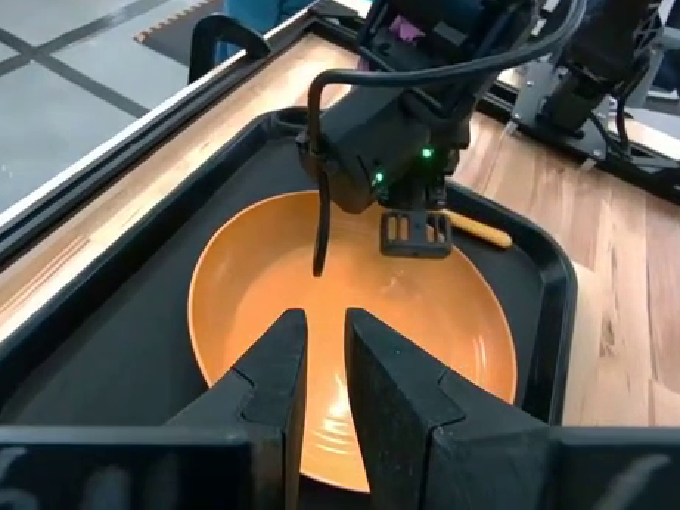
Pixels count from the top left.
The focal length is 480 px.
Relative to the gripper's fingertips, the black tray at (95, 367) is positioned 14.0 centimetres left, 13.0 centimetres down and 17.8 centimetres forward.
